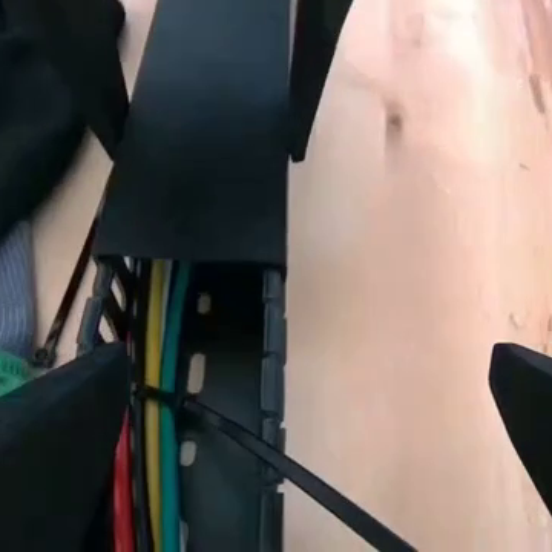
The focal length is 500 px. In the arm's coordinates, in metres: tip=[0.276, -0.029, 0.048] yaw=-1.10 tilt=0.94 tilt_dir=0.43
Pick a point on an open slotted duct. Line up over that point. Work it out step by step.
Open slotted duct: at (235, 331)
Going straight down, the gripper lands at: (295, 438)
Offset right in the picture ≈ -0.019 m
Offset up in the picture ≈ 0.030 m
Picture right, in the arm's axes = (cos(yaw), sin(yaw)) = (cos(-1.10), sin(-1.10)) = (0.454, -0.891)
Picture up, in the arm's axes = (-sin(yaw), cos(yaw)) = (0.891, 0.454)
Move = offset right × picture right + offset up × picture up = -0.019 × (0.454, -0.891) + 0.030 × (0.891, 0.454) = (0.018, 0.031) m
Goal = tip + move = (0.276, -0.029) + (0.018, 0.031) = (0.294, 0.002) m
Distance to move = √(0.018² + 0.031²) = 0.036 m
Already lined up (within 0.02 m)? 0.036 ≥ 0.02, so no
